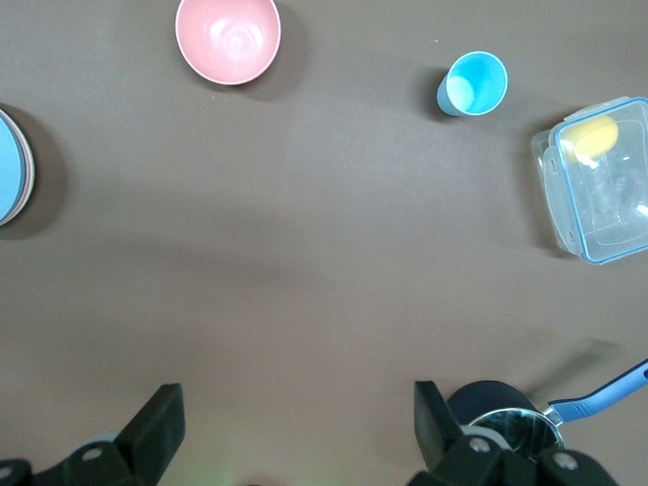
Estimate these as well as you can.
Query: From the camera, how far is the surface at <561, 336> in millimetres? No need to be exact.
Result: 627
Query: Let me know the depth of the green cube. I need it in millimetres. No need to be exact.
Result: green cube not visible
